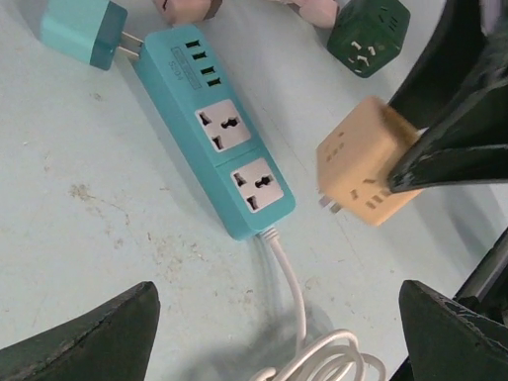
| required lateral move for the dark green cube near (369, 36) | Right. |
| end effector approach distance the dark green cube near (369, 36) | 31.7 cm. |
